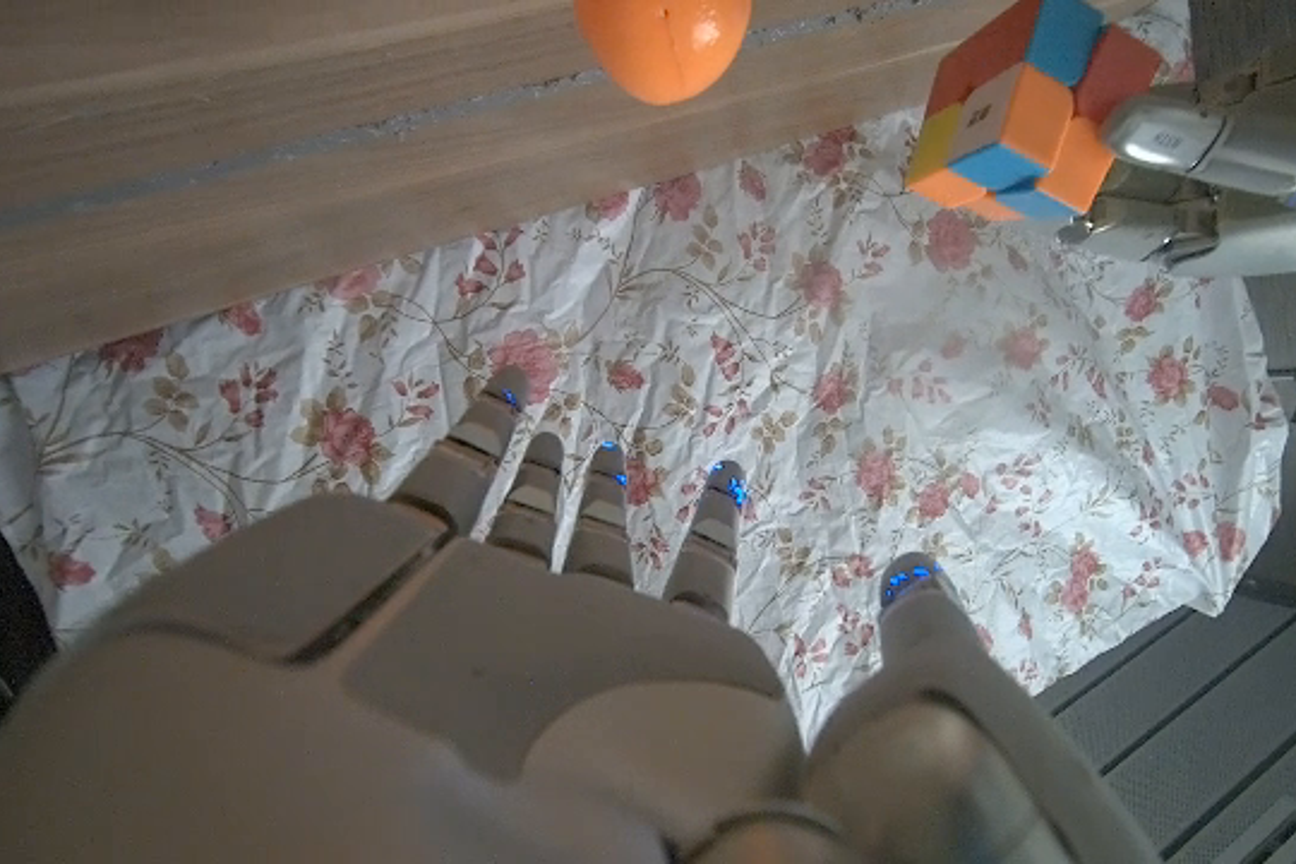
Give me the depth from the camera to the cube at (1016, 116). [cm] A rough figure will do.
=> The cube at (1016, 116) lies at roughly 18cm from the camera.
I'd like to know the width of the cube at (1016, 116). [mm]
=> The width of the cube at (1016, 116) is 33mm.
